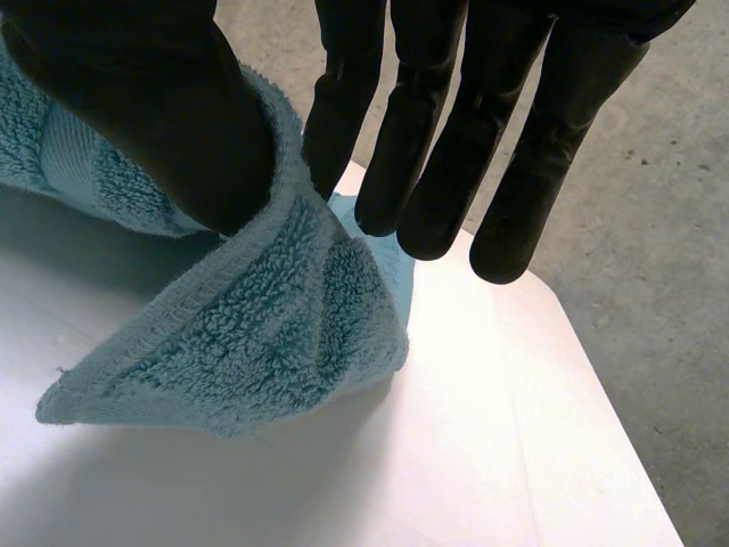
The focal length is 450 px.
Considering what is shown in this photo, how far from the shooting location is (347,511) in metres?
0.172

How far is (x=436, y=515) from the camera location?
0.193 meters

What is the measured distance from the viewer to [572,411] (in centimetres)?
35.6

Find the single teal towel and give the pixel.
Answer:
[263, 331]

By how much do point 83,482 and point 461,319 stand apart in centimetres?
30.1

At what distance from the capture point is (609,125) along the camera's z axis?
1.953 ft

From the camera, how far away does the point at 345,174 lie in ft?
1.978

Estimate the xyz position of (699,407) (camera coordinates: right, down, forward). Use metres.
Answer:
(0.543, 0.220, 0.711)

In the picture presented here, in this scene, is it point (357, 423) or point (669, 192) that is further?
point (669, 192)

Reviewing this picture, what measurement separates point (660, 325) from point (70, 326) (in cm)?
76.2

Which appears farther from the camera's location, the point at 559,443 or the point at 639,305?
the point at 639,305

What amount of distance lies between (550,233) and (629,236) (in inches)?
4.23

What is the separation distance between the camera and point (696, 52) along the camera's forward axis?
54.8 centimetres

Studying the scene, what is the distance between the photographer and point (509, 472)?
9.70 inches

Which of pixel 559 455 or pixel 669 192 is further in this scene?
pixel 669 192

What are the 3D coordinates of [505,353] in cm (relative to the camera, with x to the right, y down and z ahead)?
(12.0, 7.0, 37.2)

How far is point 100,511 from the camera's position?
0.129 m

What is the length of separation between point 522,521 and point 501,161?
517 millimetres
